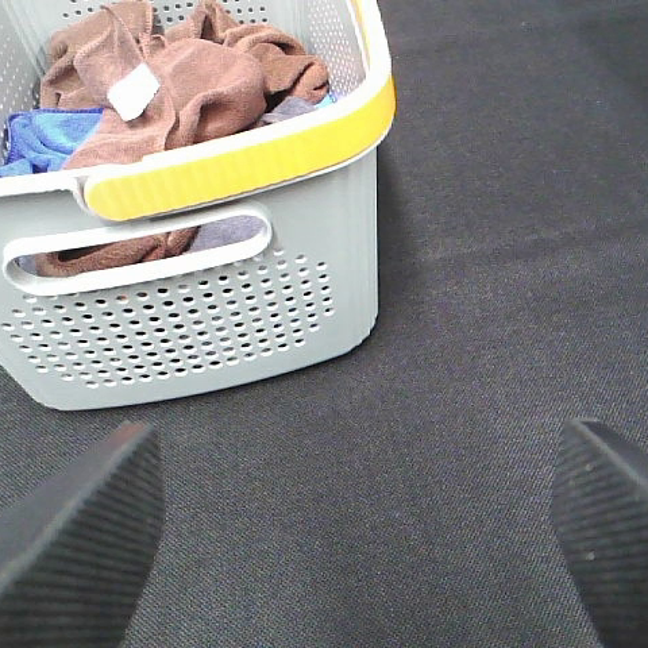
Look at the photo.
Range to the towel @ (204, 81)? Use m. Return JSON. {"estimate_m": 0.49}
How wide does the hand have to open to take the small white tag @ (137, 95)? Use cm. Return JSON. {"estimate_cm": 3}
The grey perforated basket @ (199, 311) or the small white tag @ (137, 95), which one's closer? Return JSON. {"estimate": "grey perforated basket"}
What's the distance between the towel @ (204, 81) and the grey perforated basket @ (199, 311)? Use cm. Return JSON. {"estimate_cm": 21}
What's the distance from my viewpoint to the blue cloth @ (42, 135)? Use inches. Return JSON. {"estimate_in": 19}
